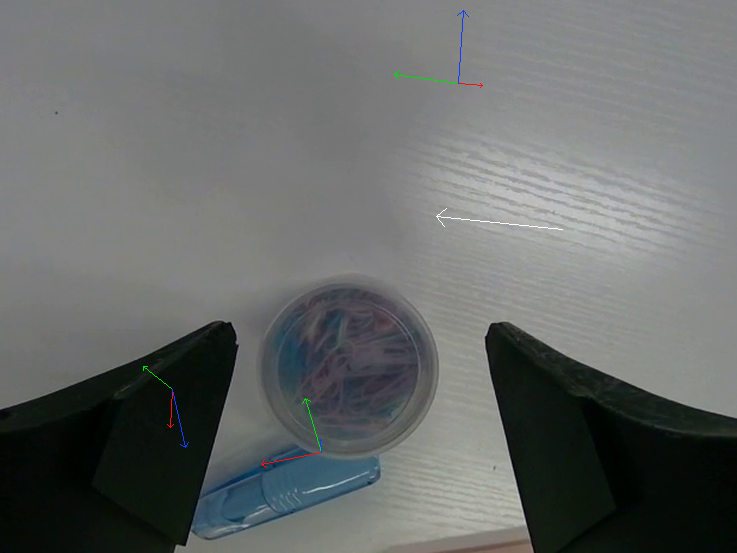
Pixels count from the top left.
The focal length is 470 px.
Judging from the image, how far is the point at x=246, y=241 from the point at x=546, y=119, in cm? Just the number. 14.1
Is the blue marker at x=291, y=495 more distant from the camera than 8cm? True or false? True
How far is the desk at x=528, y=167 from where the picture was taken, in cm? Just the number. 20.3
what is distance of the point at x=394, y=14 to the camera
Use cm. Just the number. 20.1
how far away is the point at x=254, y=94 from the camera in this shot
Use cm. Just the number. 20.0
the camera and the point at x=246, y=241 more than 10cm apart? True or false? True
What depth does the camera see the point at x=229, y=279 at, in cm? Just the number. 20.1
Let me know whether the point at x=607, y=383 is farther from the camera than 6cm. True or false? True
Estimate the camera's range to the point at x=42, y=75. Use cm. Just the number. 19.9
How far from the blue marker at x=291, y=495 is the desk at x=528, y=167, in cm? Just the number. 17.2
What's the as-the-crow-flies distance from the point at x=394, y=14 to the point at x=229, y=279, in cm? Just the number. 13.5
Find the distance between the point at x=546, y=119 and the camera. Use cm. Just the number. 20.3
